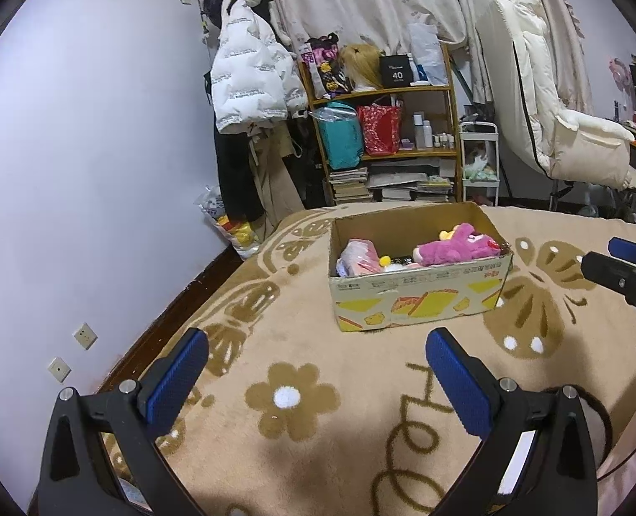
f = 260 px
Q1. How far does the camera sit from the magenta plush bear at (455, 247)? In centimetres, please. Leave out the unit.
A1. 28.5

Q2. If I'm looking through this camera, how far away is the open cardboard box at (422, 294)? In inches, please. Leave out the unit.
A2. 11.9

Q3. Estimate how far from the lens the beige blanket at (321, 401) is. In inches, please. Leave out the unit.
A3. 11.0

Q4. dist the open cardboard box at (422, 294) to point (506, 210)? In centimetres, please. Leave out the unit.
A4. 46.7

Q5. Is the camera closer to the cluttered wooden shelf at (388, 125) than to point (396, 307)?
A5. no

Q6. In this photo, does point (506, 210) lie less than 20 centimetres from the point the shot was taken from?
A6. no

